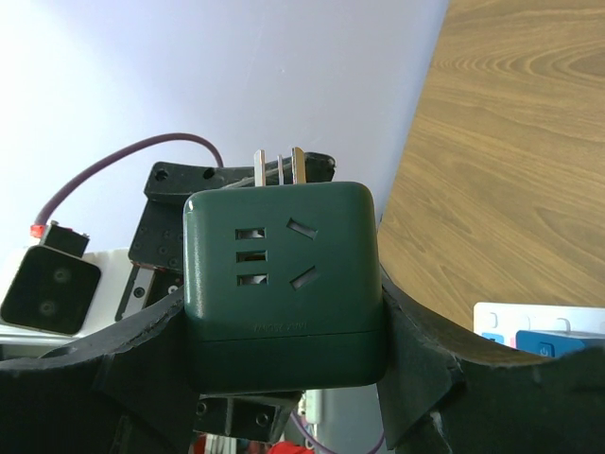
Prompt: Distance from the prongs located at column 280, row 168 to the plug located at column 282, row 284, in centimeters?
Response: 7 centimeters

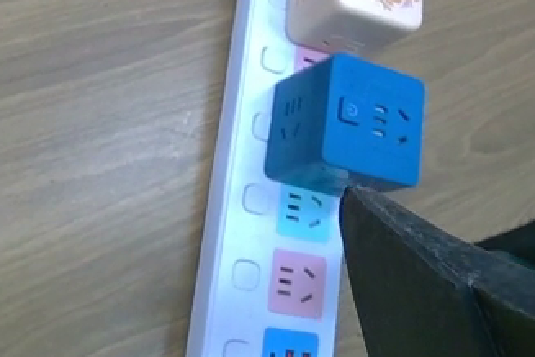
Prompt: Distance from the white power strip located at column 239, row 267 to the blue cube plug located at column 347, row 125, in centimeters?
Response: 10 centimeters

